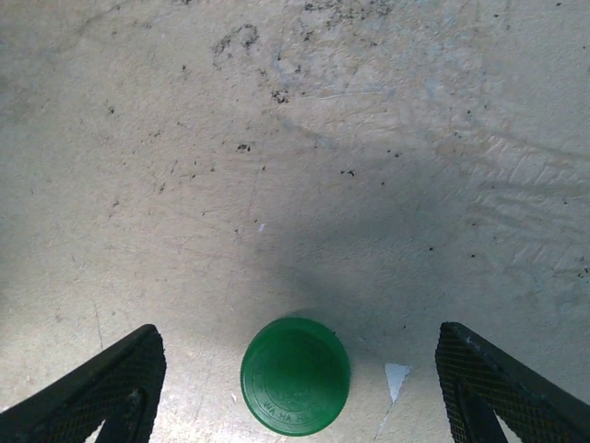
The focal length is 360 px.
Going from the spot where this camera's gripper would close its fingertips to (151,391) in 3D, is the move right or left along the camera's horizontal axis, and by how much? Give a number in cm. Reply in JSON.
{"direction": "left", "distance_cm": 3.7}

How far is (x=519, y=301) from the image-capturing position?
13.4cm

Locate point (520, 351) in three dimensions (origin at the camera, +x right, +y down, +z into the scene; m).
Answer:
(0.083, 0.049, 0.132)

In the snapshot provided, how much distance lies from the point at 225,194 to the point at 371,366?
0.09 meters

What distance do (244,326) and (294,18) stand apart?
13.0 cm

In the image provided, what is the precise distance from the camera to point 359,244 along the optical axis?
141 mm

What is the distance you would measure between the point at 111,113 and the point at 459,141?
0.15 m

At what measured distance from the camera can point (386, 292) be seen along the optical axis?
139 millimetres

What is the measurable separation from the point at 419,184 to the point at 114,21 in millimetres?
151

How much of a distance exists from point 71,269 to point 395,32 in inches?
6.60

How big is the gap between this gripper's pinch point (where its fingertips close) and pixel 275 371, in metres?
0.04

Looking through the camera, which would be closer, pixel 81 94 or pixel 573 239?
pixel 573 239

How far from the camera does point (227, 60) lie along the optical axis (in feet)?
0.51

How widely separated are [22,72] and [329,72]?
13.9 cm

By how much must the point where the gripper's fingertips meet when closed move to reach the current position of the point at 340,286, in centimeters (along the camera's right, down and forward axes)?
(1.6, -0.7, 4.5)

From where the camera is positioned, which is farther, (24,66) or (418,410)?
(24,66)

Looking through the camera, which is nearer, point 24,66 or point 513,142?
point 513,142

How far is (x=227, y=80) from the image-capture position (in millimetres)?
153

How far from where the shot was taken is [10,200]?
0.512 feet

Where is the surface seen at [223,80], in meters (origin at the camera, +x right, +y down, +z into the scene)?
(-0.030, -0.059, 0.153)

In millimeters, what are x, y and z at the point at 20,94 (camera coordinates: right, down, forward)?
(-124, -56, 161)

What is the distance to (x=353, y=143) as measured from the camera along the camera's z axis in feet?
0.48

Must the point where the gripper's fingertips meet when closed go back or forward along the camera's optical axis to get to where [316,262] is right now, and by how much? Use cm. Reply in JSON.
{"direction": "forward", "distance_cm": 4.6}

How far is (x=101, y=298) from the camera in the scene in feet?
0.48

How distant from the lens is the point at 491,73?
14.4 centimetres
